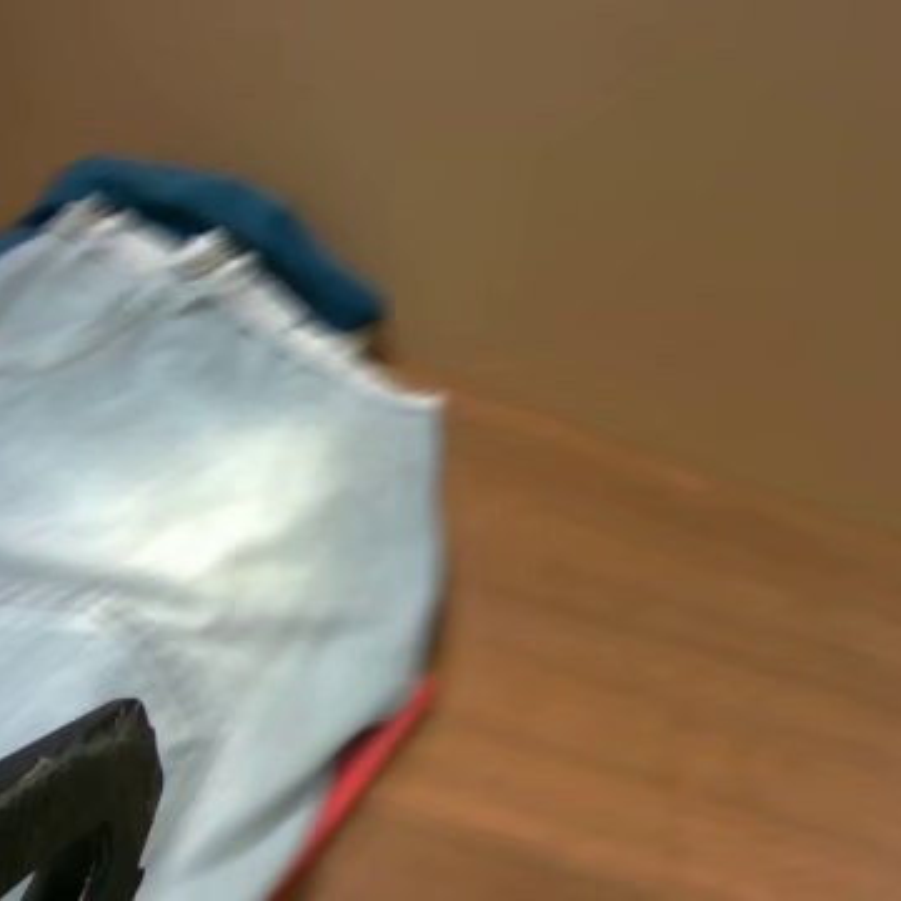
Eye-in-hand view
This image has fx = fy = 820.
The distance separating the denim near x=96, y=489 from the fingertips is 295 mm.
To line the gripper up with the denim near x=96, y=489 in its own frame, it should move 185 mm to the left and 84 mm down.
